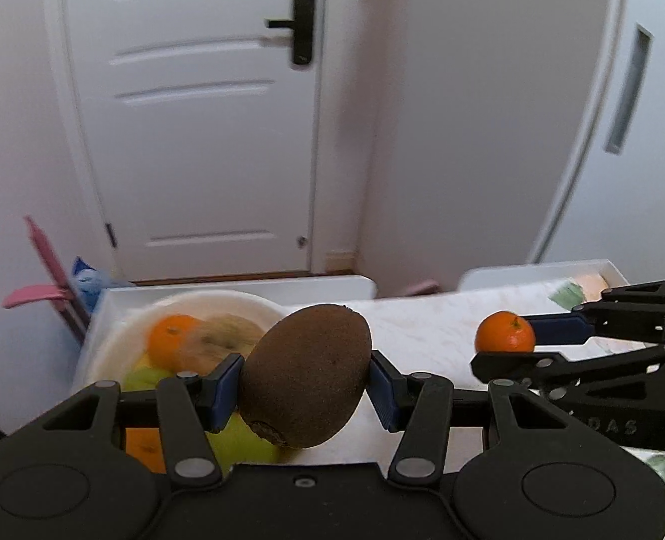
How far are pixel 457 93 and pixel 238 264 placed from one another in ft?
3.51

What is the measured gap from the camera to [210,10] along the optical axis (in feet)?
2.70

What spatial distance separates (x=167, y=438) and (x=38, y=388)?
1.03 metres

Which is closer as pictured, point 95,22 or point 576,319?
point 576,319

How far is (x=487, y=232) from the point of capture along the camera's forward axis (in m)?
0.64

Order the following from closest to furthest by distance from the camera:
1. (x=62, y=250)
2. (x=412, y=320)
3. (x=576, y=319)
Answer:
(x=576, y=319) → (x=412, y=320) → (x=62, y=250)

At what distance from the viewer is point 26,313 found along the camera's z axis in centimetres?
72.3

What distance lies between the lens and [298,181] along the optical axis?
126.0cm

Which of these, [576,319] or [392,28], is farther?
[392,28]

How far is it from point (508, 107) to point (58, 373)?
1.27m

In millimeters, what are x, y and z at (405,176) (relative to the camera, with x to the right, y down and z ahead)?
(200, -252, 983)

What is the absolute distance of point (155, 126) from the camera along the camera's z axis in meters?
1.02

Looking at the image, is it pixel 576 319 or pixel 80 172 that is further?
pixel 80 172

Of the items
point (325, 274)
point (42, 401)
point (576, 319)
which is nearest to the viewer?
point (576, 319)

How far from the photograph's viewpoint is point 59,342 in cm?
89.0

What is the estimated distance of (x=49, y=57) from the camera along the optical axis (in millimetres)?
737

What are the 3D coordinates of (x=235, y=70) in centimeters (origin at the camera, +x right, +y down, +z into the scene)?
(-27.5, -58.8, 96.4)

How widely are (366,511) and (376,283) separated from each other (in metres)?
1.27

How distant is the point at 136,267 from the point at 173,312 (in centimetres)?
121.5

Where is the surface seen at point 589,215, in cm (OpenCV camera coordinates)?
(41.0, -8.6, 48.9)

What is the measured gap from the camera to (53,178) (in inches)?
34.72

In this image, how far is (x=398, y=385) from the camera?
11.1 cm

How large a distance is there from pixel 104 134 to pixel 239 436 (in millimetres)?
1152
